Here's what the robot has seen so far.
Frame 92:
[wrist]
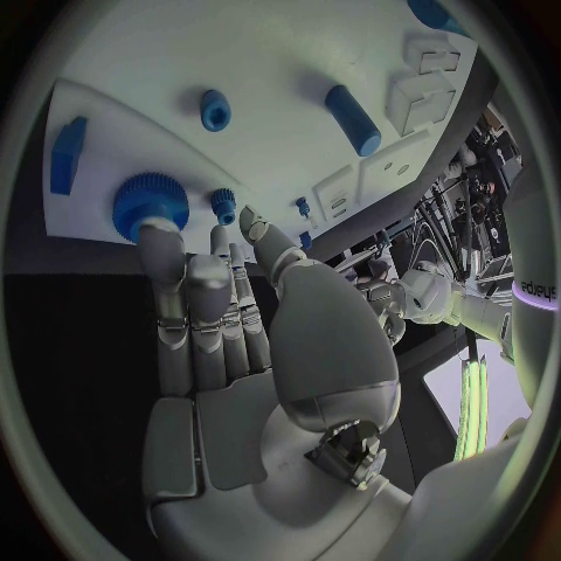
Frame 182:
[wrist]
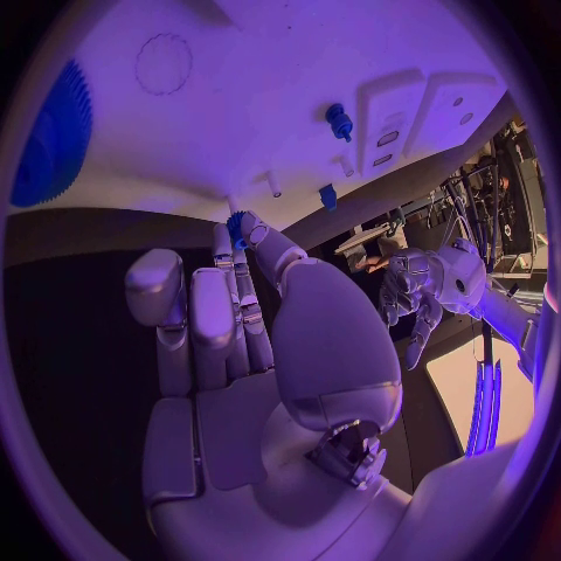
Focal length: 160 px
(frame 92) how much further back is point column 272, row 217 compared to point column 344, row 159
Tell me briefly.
Close to 0.060 metres.
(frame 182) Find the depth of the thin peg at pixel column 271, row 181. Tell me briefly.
The thin peg at pixel column 271, row 181 sits about 0.124 metres away.
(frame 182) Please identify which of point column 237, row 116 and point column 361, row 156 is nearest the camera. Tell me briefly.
Point column 237, row 116 sits closer.
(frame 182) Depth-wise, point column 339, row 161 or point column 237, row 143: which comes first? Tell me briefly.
Going with point column 237, row 143.
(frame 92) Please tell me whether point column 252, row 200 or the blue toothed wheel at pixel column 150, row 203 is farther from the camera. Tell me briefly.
The more distant is point column 252, row 200.
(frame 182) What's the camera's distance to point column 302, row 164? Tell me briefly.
Around 0.129 metres.
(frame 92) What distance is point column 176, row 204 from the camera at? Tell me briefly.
Maybe 0.098 metres.
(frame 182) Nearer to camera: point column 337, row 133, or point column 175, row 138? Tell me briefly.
The closer one is point column 175, row 138.
